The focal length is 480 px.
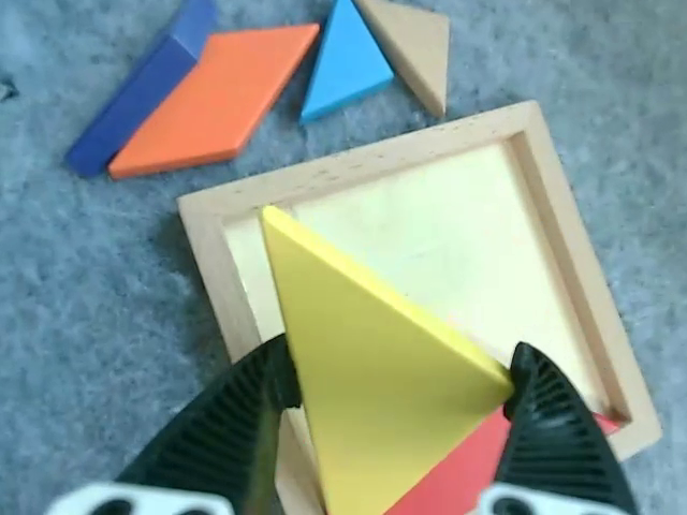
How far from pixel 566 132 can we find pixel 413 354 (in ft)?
0.40

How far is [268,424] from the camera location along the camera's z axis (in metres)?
0.10

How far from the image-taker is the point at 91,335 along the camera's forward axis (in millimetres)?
131

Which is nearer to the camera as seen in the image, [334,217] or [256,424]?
[256,424]

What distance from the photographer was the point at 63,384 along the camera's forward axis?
0.418 ft

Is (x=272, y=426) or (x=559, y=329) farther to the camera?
(x=559, y=329)

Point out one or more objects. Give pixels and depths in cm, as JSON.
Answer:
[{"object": "square wooden tray", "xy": [365, 157], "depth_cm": 14.8}, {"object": "orange parallelogram", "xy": [216, 97], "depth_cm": 13.8}, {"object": "red triangle", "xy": [462, 479], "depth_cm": 14.1}, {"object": "light blue triangle", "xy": [344, 64], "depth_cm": 15.1}, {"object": "tan triangle", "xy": [413, 42], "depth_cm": 15.8}, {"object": "dark blue triangle", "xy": [139, 90], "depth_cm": 11.9}]

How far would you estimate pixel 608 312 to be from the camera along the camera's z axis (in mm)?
163

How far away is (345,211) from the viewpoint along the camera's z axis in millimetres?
150

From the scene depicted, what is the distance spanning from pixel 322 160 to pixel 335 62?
3.2 centimetres

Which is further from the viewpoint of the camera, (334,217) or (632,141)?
(632,141)

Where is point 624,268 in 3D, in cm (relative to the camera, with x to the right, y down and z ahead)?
(9.9, 0.4, 17.9)

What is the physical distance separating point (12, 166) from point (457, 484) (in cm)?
15.2

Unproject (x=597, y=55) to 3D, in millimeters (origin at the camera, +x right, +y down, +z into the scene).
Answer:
(94, -79, 190)

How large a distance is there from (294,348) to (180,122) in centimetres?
7.4

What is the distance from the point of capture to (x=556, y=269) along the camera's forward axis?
6.53 inches

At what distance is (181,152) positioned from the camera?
0.441ft

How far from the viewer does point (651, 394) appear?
6.85 inches
